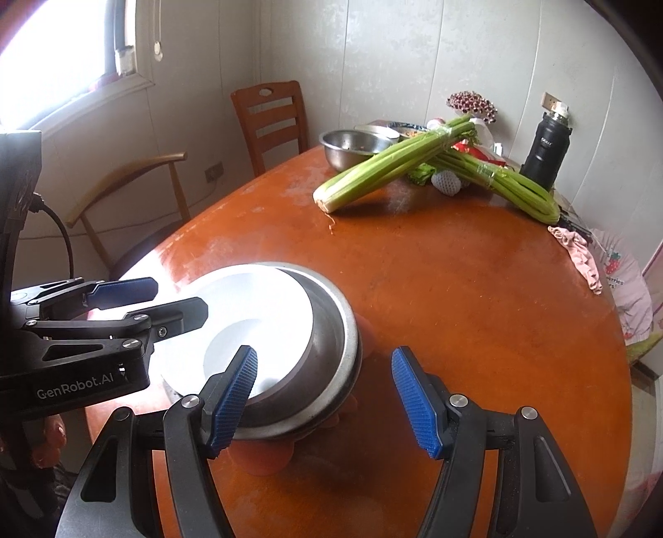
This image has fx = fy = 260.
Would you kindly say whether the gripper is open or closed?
It is open.

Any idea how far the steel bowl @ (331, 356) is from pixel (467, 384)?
6.3 in.

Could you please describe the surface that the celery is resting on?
It is resting on a glossy, reddish-brown table with a rounded edge.

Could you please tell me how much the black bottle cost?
Sorry, the photo can't show its price.

